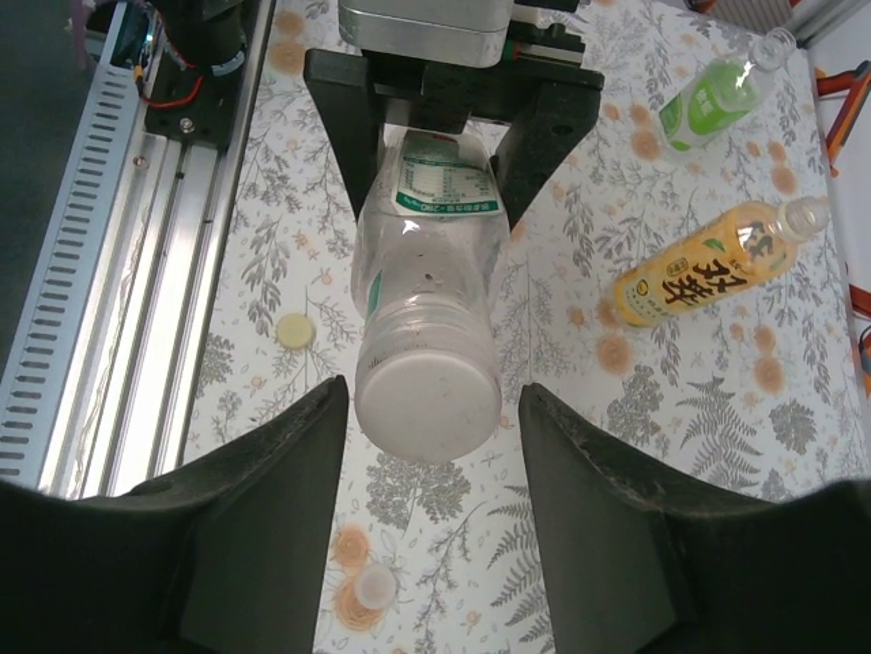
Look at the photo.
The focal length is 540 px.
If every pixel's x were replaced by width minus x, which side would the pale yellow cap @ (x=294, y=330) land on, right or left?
Right.
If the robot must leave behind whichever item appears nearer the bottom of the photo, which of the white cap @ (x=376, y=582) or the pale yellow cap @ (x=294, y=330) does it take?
The pale yellow cap.
